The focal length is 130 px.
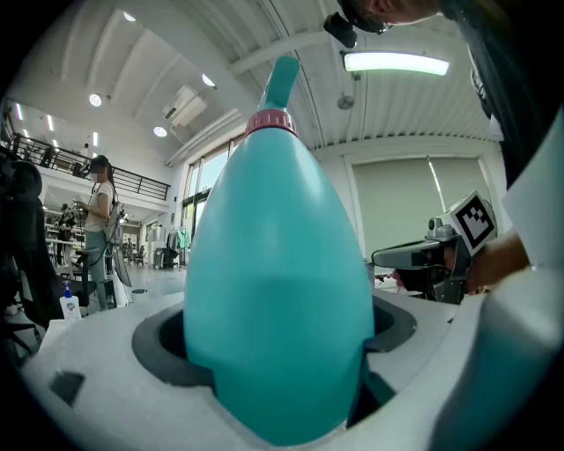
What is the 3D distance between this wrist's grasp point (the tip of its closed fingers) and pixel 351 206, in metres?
2.34

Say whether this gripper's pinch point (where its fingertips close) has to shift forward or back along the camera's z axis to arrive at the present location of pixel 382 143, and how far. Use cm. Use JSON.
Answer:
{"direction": "forward", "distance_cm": 178.5}

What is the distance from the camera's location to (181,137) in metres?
3.94

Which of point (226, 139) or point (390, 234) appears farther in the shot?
point (226, 139)

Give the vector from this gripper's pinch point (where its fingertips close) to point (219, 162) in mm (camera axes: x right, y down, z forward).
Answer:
(-2193, -2227, 4051)

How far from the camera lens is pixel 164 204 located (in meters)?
4.49

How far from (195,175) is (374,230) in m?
6.18

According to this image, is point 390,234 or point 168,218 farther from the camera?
point 168,218

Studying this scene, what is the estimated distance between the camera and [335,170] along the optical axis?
2.26 m

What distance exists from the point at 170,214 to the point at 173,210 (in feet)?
0.75

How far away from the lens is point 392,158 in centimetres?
187.4

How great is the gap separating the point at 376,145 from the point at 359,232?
5.430ft

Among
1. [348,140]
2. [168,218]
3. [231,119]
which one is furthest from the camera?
[168,218]

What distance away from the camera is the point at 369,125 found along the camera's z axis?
1.65 metres

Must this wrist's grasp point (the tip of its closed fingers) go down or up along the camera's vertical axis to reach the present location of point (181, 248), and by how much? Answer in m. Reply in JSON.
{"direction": "down", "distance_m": 0.777}

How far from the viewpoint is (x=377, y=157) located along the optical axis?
1.99 meters

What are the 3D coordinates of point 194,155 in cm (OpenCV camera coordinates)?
(-354.2, -278.6, 443.3)

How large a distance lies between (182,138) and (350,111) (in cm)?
583.9

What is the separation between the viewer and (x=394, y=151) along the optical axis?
183.5 centimetres

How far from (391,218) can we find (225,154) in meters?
5.03

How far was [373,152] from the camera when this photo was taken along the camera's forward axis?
2.01 meters

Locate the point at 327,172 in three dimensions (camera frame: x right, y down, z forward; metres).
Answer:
(0.835, -0.975, 2.312)

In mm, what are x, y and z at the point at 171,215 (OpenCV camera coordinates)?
(-4462, -369, 4443)

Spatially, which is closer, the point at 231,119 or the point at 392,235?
the point at 392,235

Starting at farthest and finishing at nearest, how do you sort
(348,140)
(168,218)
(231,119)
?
(168,218)
(231,119)
(348,140)

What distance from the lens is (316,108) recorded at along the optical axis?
4.856ft

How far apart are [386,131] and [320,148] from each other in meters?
1.28
